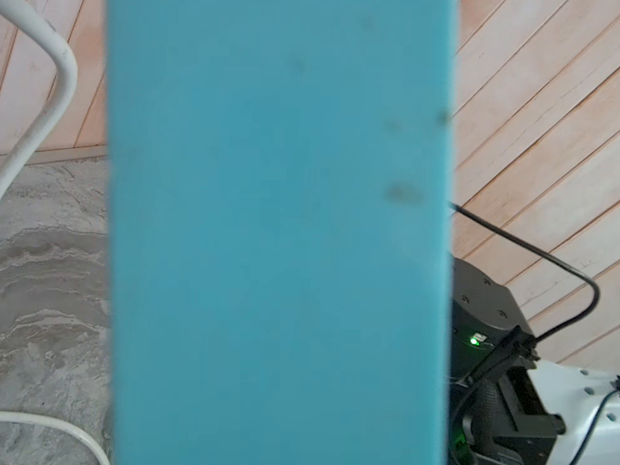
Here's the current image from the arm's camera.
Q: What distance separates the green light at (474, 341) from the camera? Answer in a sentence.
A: The picture puts the green light at (474, 341) at a depth of 10.7 inches.
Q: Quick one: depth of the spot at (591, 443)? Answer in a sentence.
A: The distance between the lens and the spot at (591, 443) is 12.8 inches.
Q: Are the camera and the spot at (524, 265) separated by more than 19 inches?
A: yep
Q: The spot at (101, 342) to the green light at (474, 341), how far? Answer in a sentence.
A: The estimated distance from the green light at (474, 341) to the spot at (101, 342) is 14.5 inches.
